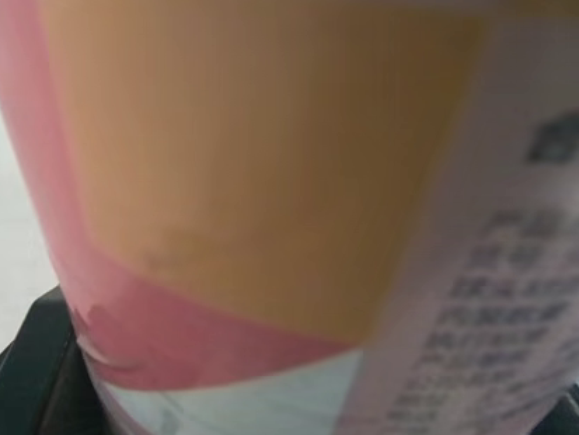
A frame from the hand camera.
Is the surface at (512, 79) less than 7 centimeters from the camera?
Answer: Yes.
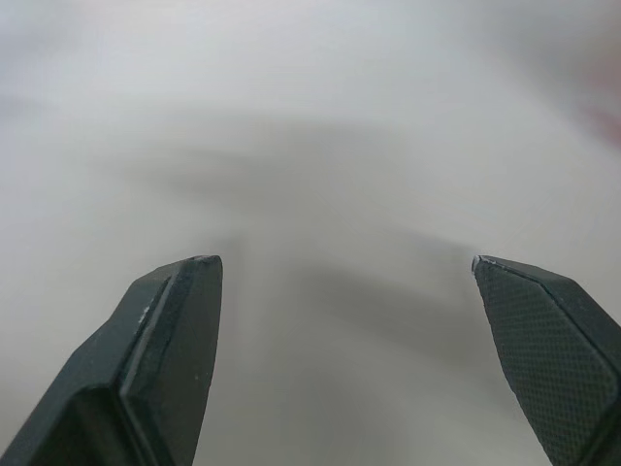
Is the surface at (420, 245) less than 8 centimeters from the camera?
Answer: No.
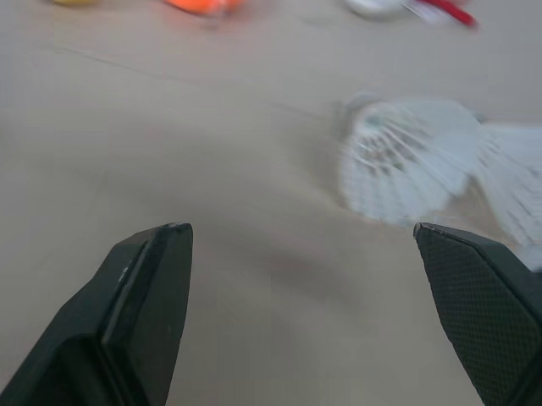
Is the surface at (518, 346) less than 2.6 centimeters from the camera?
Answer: No.
